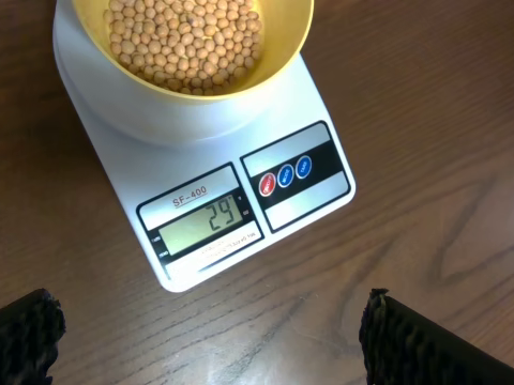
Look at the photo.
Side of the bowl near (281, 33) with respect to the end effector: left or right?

Right, no doubt.

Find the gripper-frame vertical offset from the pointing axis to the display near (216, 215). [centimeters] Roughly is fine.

Shift 4 cm down.

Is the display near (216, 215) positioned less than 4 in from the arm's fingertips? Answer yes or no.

No

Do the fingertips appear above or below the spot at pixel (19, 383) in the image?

In the image, the fingertips are above the spot at pixel (19, 383).

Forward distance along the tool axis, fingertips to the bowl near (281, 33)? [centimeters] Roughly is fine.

Estimated 15 cm.

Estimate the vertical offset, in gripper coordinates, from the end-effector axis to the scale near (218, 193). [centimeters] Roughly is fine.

You'd move 3 cm down.

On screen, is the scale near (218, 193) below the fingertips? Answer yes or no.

No.

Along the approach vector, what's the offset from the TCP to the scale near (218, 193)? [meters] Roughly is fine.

I'd say 0.13 m.

